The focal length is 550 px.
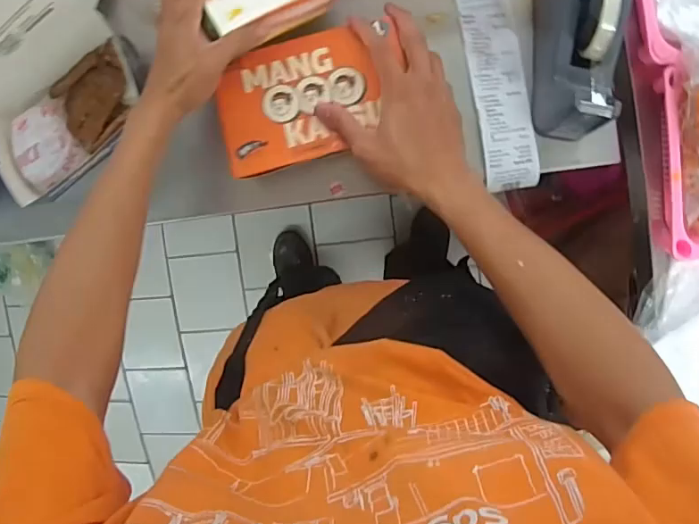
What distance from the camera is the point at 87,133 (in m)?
0.51

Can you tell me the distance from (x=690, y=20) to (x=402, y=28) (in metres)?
0.31

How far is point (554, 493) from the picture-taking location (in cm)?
26.2

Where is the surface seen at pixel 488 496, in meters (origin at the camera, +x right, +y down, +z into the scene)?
(0.071, 0.130, 0.275)

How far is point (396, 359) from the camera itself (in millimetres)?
399

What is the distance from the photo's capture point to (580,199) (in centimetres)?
118.7

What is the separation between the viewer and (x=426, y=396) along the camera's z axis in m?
0.37

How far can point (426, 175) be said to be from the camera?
0.41 meters

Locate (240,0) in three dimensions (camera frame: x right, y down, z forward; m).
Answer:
(-0.095, -0.207, 0.403)

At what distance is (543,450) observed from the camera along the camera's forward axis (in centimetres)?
29.4

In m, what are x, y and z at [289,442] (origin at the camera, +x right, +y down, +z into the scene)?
(-0.044, 0.126, 0.369)

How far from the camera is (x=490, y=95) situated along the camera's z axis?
501 mm

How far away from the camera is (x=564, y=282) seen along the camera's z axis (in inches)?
14.57
